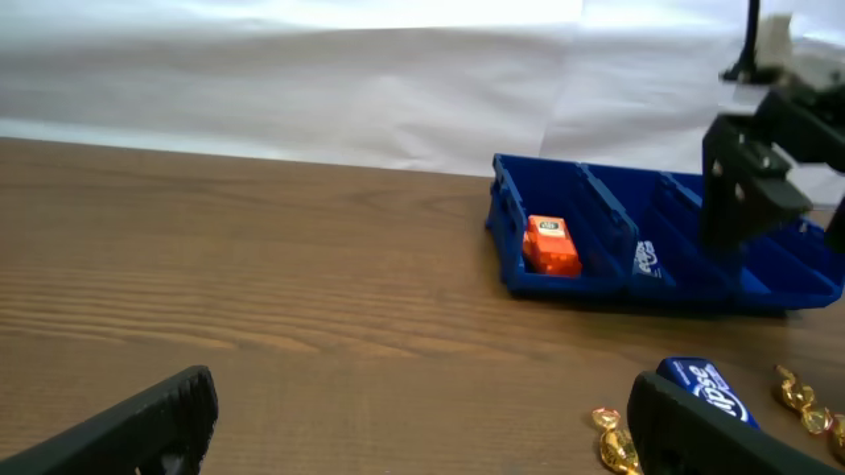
Q: I'm wondering whether the orange candy at pixel (549,251) is less wide than 2.5 cm. (yes/no)
A: No.
Q: How far does the camera sit from the orange candy at pixel (549,251)? Use centimetres. Answer in a sentence.
A: The depth is 39 cm.
